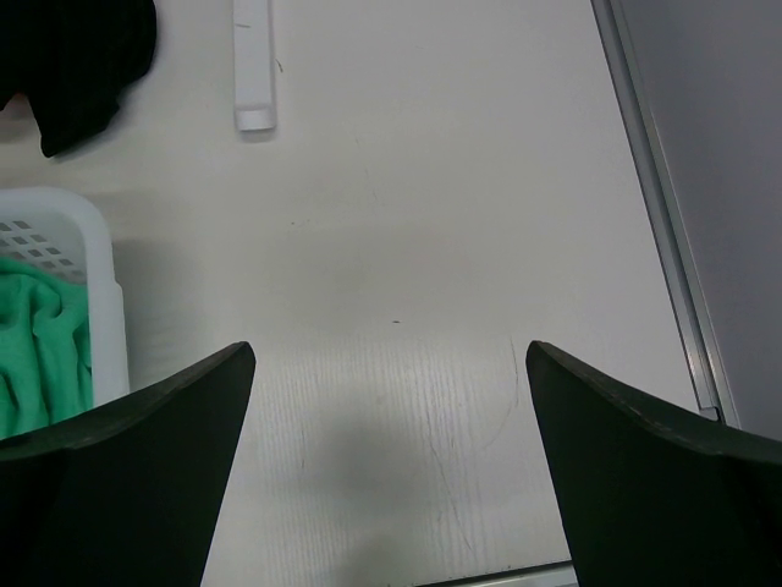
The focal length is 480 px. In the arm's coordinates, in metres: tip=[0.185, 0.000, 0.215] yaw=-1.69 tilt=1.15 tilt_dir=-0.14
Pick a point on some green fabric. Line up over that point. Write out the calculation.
Green fabric: at (44, 327)
Going straight down, the gripper lands at: (374, 398)
Offset right in the picture ≈ -0.189 m
Offset up in the picture ≈ 0.033 m
Picture right, in the arm's axes = (cos(yaw), sin(yaw)) = (cos(-1.69), sin(-1.69)) = (-0.119, -0.993)
Picture up, in the arm's axes = (-sin(yaw), cos(yaw)) = (0.993, -0.119)
Move = offset right * picture right + offset up * picture up = -0.189 * (-0.119, -0.993) + 0.033 * (0.993, -0.119) = (0.055, 0.184) m
New position = tip + move = (0.185, 0.000) + (0.055, 0.184) = (0.240, 0.184) m
Distance to move = sqrt(0.055^2 + 0.184^2) = 0.192 m
Lined up before the move (within 0.02 m)? 0.192 >= 0.02, so no
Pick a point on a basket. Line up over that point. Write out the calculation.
Basket: at (53, 231)
Going straight down, the gripper lands at: (374, 398)
Offset right in the picture ≈ -0.192 m
Offset up in the picture ≈ 0.089 m
Picture right, in the arm's axes = (cos(yaw), sin(yaw)) = (cos(-1.69), sin(-1.69)) = (-0.119, -0.993)
Picture up, in the arm's axes = (-sin(yaw), cos(yaw)) = (0.993, -0.119)
Move = offset right * picture right + offset up * picture up = -0.192 * (-0.119, -0.993) + 0.089 * (0.993, -0.119) = (0.111, 0.180) m
New position = tip + move = (0.185, 0.000) + (0.111, 0.180) = (0.296, 0.180) m
Distance to move = sqrt(0.111^2 + 0.180^2) = 0.211 m
Lined up before the move (within 0.02 m)? 0.211 >= 0.02, so no
